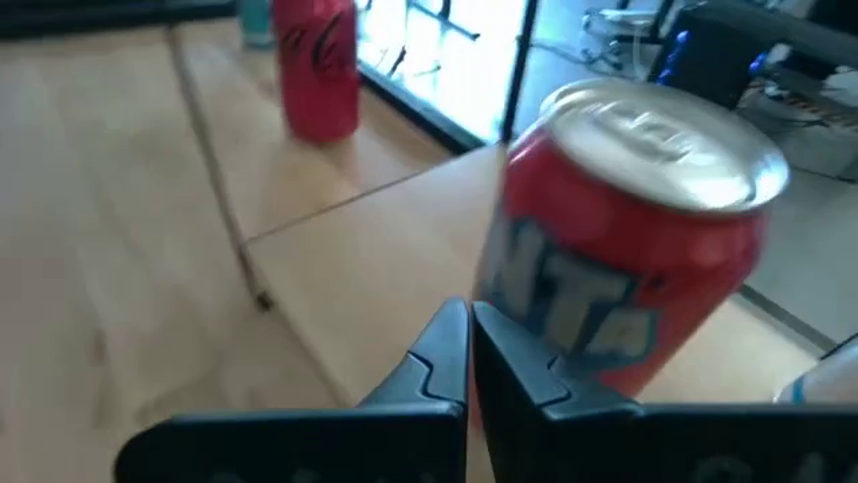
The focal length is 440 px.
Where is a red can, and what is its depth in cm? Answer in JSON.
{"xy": [314, 22], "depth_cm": 30.3}
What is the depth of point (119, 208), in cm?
29.6
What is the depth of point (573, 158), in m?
0.096
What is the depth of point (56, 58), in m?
0.429
